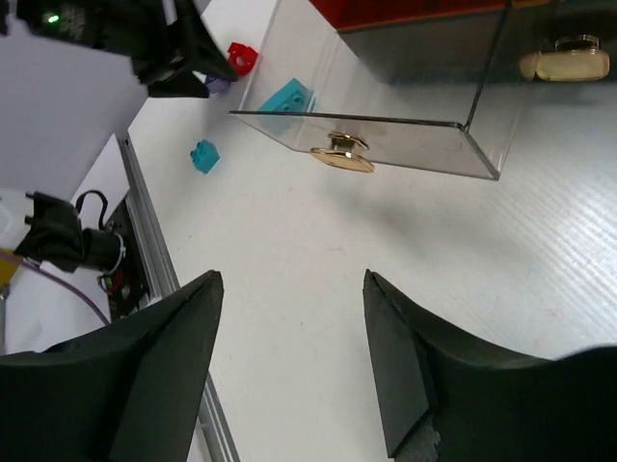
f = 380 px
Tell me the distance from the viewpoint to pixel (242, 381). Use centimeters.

About 38.7 centimetres.

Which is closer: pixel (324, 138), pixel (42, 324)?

Pixel (324, 138).

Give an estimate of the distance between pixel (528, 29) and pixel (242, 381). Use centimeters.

About 36.9 centimetres.

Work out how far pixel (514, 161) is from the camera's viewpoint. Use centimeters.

About 27.6 centimetres.

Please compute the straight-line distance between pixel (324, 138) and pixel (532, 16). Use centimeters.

About 12.5 centimetres.

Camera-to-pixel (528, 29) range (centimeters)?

About 18.8 centimetres.

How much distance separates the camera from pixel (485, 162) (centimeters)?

About 18.4 centimetres.

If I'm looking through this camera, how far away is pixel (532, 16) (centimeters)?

About 18.9 centimetres.

